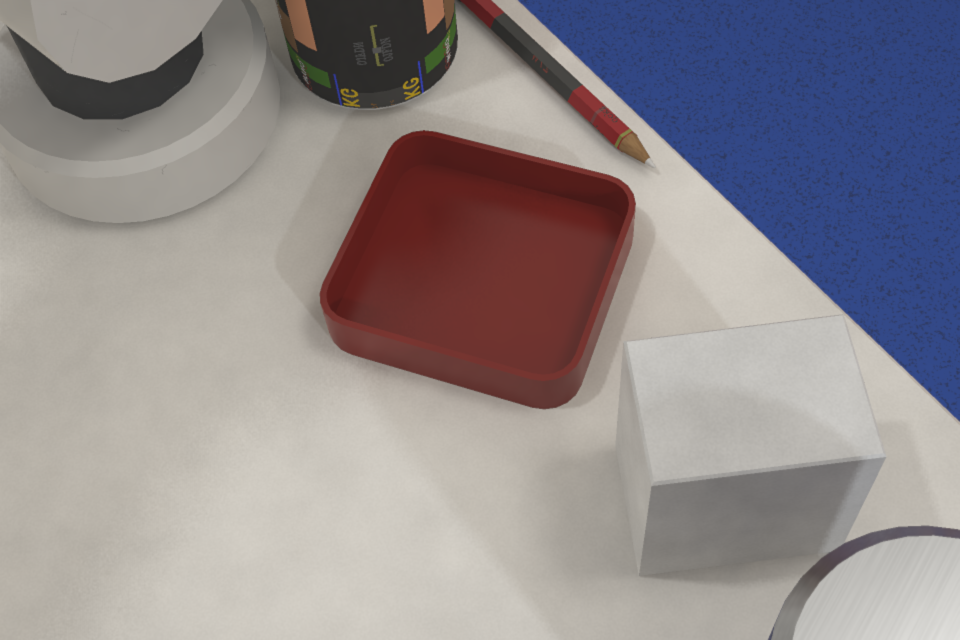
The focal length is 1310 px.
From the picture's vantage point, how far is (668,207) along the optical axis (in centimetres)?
47.1

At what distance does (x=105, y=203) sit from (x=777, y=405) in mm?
251

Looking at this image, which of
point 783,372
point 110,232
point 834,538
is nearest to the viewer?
point 783,372

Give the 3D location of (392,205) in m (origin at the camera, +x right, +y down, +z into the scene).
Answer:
(-0.032, -0.042, 0.475)

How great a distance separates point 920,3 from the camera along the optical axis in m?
1.372

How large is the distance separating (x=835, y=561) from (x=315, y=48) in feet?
0.911

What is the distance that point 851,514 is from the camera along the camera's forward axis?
0.376 m

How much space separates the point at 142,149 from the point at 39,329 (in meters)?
0.073

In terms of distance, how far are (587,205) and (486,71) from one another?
7.7cm

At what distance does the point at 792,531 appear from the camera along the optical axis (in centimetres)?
38.2

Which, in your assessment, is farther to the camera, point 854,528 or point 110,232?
point 110,232

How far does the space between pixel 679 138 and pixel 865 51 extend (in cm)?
22.4

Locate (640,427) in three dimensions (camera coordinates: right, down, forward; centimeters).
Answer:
(4.3, 2.9, 35.1)

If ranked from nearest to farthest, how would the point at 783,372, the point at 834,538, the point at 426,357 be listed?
1. the point at 783,372
2. the point at 834,538
3. the point at 426,357

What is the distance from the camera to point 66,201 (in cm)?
47.1

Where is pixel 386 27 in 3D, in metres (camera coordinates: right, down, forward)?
(-0.033, -0.103, 0.462)

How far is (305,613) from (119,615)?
0.190 feet

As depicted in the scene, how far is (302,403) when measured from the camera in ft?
1.438

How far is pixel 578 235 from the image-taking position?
46.4 cm

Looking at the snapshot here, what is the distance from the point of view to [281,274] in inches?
18.33

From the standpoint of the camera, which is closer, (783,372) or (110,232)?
(783,372)

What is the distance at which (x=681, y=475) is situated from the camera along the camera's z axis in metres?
0.343

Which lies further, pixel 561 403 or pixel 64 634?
pixel 561 403
